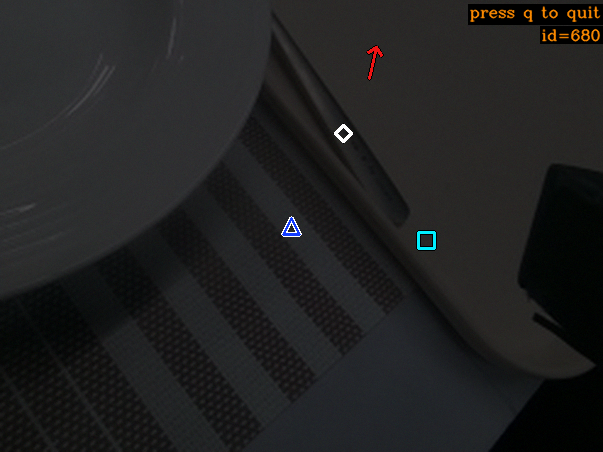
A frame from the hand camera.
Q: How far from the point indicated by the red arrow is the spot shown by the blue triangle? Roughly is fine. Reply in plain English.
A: 10cm or so.
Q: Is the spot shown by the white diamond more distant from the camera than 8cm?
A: yes
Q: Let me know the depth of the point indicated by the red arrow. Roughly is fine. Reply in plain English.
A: It's 23cm away.
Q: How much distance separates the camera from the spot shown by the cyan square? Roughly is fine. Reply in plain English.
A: The camera is 20cm from the spot shown by the cyan square.
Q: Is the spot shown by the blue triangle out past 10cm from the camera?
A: yes
